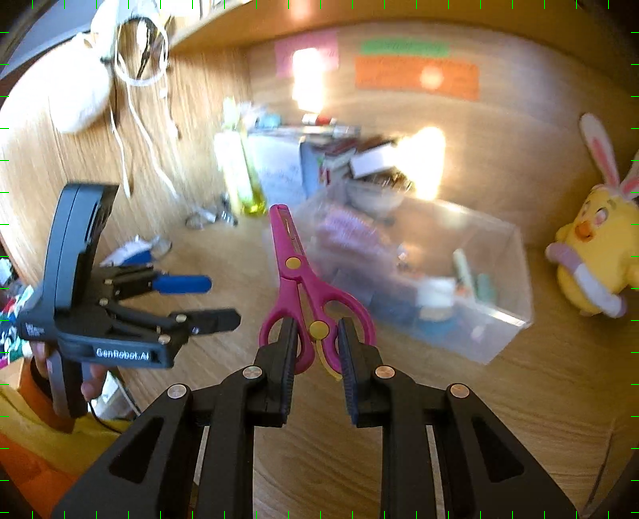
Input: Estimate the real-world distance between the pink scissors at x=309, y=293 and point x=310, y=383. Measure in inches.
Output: Point x=310, y=383 lies at a distance from the pink scissors at x=309, y=293 of about 4.2 inches.
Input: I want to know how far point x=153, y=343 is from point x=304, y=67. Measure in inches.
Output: Point x=153, y=343 and point x=304, y=67 are 19.6 inches apart.
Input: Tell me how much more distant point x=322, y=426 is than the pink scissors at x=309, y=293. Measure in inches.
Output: The depth gap between the pink scissors at x=309, y=293 and the farther point x=322, y=426 is 1.3 inches.
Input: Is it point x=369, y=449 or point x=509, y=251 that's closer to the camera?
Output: For point x=369, y=449 versus point x=509, y=251, closer to the camera is point x=369, y=449.
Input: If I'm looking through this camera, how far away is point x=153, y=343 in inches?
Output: From where the picture was taken, point x=153, y=343 is about 4.1 inches away.
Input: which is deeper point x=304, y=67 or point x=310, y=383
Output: Comparing how far point x=304, y=67 and point x=310, y=383 are from the camera, the farther is point x=304, y=67.
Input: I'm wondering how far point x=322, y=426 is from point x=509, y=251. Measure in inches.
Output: The straight-line distance between point x=509, y=251 and point x=322, y=426 is 10.8 inches.
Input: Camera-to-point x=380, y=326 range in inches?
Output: From the lens, point x=380, y=326 is about 9.2 inches away.
